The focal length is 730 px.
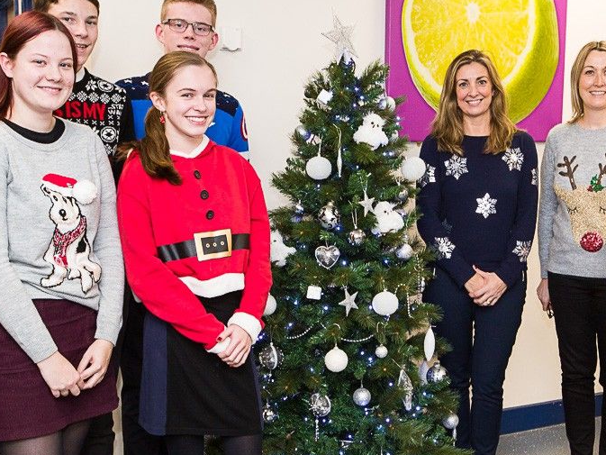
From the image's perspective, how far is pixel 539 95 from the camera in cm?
345

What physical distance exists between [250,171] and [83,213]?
52cm

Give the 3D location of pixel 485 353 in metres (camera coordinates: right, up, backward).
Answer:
(0.67, -0.47, -2.65)

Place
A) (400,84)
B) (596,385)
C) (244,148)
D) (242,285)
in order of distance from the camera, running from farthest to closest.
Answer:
(596,385), (400,84), (244,148), (242,285)

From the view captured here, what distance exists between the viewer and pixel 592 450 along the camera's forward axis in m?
2.90

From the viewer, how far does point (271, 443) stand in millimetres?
2525

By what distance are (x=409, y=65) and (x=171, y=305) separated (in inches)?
68.8

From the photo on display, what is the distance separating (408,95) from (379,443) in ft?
5.00

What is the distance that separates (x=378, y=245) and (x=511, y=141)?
669 millimetres

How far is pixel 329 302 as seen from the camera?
252cm

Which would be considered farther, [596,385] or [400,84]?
[596,385]

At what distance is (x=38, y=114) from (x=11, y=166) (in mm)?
149

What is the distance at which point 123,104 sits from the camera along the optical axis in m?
2.29

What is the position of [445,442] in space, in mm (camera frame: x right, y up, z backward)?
(515, -780, -2620)

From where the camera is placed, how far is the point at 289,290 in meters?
2.55

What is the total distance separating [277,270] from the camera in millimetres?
2534

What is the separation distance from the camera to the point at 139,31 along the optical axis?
272 centimetres

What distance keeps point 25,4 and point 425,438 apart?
2.87m

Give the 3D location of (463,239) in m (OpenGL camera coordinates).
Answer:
(0.59, -0.04, -2.65)

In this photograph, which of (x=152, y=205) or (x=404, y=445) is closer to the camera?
(x=152, y=205)

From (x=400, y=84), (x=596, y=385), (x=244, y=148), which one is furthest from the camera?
(x=596, y=385)

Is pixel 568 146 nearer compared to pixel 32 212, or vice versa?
pixel 32 212

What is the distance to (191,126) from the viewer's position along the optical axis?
198cm
